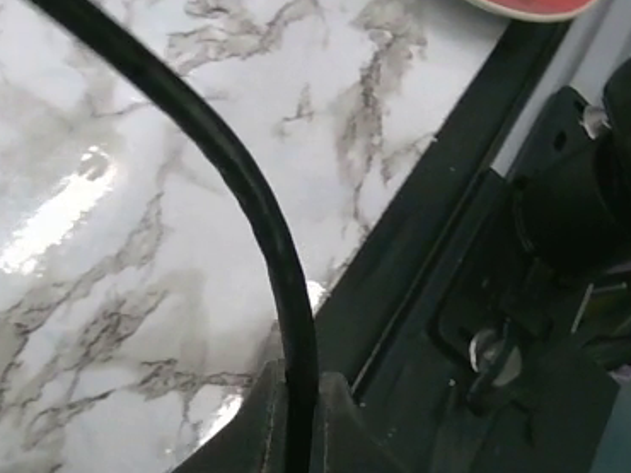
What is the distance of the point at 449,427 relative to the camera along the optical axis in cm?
29.4

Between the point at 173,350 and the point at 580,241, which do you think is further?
the point at 580,241

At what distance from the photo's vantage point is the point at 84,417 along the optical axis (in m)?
0.233

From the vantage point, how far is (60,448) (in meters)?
0.226

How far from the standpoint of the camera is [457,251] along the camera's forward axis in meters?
0.334

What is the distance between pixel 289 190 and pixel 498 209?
0.382ft

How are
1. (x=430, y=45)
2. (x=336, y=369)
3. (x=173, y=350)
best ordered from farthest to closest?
(x=430, y=45)
(x=336, y=369)
(x=173, y=350)

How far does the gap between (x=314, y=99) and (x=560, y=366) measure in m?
0.180

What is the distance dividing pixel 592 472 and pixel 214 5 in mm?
292

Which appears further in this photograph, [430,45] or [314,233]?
[430,45]

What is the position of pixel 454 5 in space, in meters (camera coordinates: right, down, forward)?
(0.081, -0.132, 0.396)

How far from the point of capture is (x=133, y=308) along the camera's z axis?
255 millimetres

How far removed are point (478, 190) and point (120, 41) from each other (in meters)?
0.276

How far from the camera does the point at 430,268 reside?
1.066 ft

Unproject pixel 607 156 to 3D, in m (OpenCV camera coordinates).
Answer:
(0.133, -0.036, 0.303)

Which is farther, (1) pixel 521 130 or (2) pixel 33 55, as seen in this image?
(1) pixel 521 130

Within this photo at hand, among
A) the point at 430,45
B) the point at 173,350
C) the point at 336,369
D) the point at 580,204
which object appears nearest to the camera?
the point at 173,350

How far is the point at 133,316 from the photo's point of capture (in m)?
0.254

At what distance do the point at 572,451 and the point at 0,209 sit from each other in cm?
27.7

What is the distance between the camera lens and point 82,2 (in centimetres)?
10.5

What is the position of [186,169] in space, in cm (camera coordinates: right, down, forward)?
(-5.3, -2.7, 28.5)

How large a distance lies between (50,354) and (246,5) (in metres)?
0.186

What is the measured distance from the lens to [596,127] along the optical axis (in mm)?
404
